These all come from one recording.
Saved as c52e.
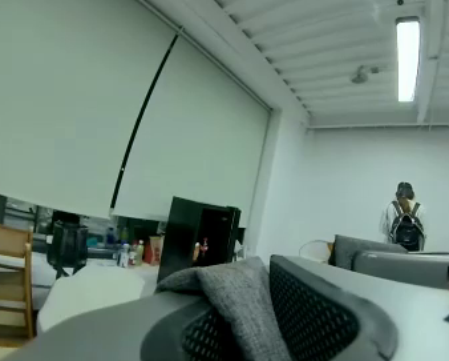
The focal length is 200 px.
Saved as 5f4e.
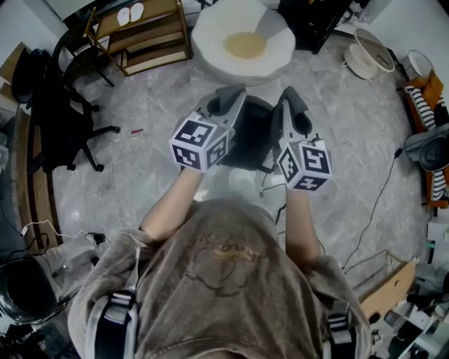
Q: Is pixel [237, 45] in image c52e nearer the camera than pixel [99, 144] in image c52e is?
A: No
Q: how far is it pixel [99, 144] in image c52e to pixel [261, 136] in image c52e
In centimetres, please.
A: 204
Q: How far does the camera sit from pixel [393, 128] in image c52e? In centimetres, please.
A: 246
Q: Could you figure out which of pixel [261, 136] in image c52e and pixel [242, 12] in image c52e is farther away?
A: pixel [261, 136] in image c52e
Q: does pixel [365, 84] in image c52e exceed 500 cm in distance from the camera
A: No
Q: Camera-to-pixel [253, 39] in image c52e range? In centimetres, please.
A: 197
